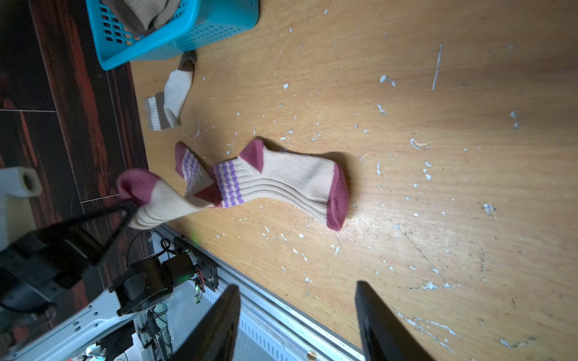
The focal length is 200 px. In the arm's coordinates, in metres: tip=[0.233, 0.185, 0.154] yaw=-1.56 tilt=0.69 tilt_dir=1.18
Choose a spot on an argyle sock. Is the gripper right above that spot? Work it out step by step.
Argyle sock: at (303, 181)
Where the gripper would land: (379, 205)
Error right in the image ~ -0.091 m
Error up in the image ~ 0.013 m
Image right, in the arm's axes = (cos(yaw), sin(yaw)) = (cos(-1.56), sin(-1.56)) = (0.011, -1.000)
Image up, in the arm's axes = (-sin(yaw), cos(yaw)) = (1.000, 0.011)
Move = error right * image right + error up * image up = -0.091 * (0.011, -1.000) + 0.013 * (1.000, 0.011) = (0.012, 0.091) m
Target = tip + move = (0.233, 0.185) + (0.012, 0.091) = (0.245, 0.276) m
Length of the move = sqrt(0.012**2 + 0.091**2) = 0.092 m
Lined up (within 0.02 m)? 0.092 >= 0.02, so no
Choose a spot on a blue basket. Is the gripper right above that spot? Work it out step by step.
Blue basket: at (205, 21)
Where the gripper would land: (379, 205)
Error right in the image ~ -0.168 m
Error up in the image ~ 0.175 m
Image right, in the arm's axes = (cos(yaw), sin(yaw)) = (cos(-1.56), sin(-1.56)) = (0.011, -1.000)
Image up, in the arm's axes = (-sin(yaw), cos(yaw)) = (1.000, 0.011)
Move = error right * image right + error up * image up = -0.168 * (0.011, -1.000) + 0.175 * (1.000, 0.011) = (0.173, 0.170) m
Target = tip + move = (0.233, 0.185) + (0.173, 0.170) = (0.406, 0.355) m
Length of the move = sqrt(0.173**2 + 0.170**2) = 0.243 m
Lined up (within 0.02 m)? 0.243 >= 0.02, so no
